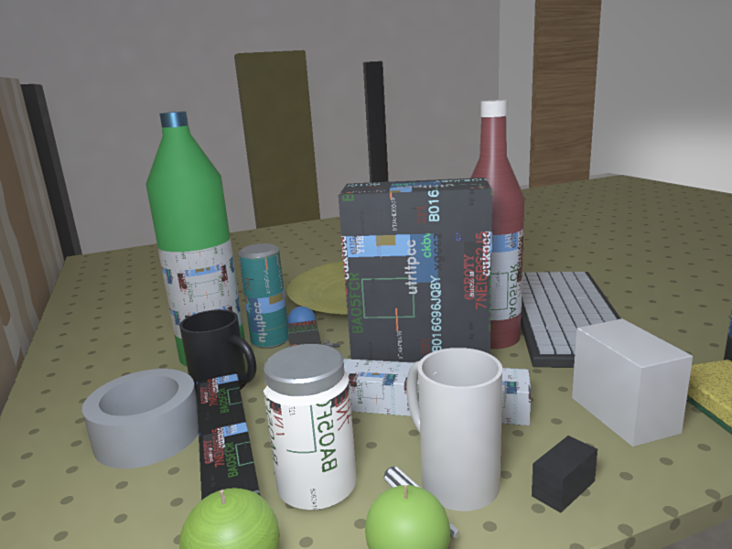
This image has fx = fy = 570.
- proximity winner the can at (263,295) vs the block at (564,473): The block
- the bottle at (190,227) depth estimate: 65.8 cm
- the bottle at (190,227) to the spot at (224,380) straight line: 18.3 cm
- distance camera to the jar at (310,425): 43.6 cm
- the spot at (261,177) vs the spot at (639,439) closest: The spot at (639,439)
